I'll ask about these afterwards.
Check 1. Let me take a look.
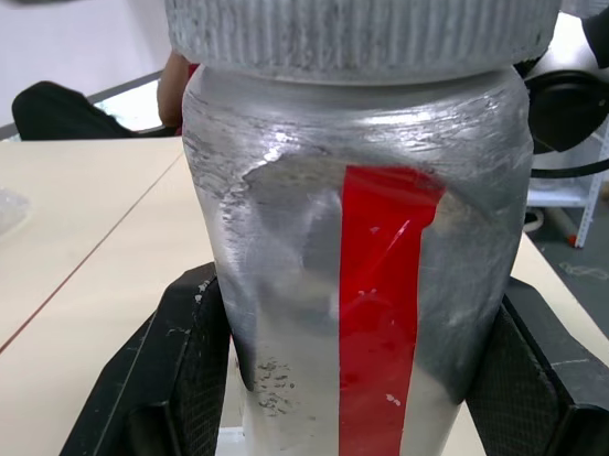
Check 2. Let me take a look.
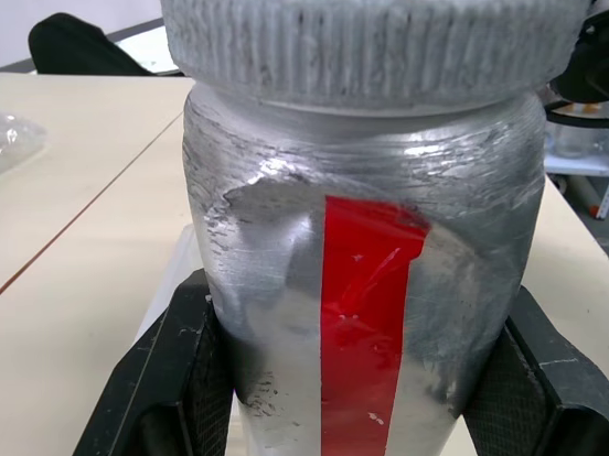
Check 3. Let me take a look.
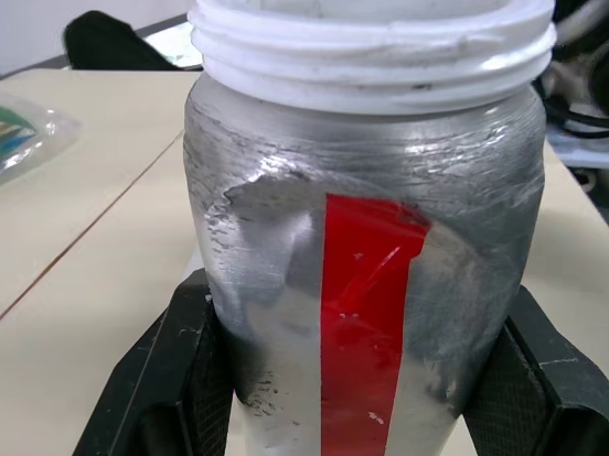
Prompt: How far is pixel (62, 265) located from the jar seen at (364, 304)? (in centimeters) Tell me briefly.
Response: It's about 28.0 cm.

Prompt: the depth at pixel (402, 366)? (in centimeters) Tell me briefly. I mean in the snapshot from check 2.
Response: 6.2 cm from the camera.

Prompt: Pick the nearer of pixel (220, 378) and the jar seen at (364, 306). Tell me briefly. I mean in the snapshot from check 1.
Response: The jar seen at (364, 306) is nearer the lens.

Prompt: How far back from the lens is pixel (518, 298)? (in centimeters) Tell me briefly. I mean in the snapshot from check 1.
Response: Roughly 7.3 cm from the viewpoint.

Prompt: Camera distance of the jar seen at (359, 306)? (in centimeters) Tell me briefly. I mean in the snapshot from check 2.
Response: It's roughly 5.7 cm from the lens.

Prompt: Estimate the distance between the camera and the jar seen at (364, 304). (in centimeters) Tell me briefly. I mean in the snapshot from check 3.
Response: The camera is 5.6 cm from the jar seen at (364, 304).

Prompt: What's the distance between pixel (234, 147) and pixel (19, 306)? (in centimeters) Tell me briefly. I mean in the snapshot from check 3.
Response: 25.7 cm

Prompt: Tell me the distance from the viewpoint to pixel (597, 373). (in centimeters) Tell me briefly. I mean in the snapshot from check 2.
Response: It's roughly 6.0 cm from the lens.

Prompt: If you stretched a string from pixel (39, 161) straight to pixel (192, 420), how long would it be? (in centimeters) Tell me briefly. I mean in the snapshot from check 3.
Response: It's about 41.5 cm.

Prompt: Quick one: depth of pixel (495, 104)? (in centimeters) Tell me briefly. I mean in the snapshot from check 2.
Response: Depth: 5.4 cm.

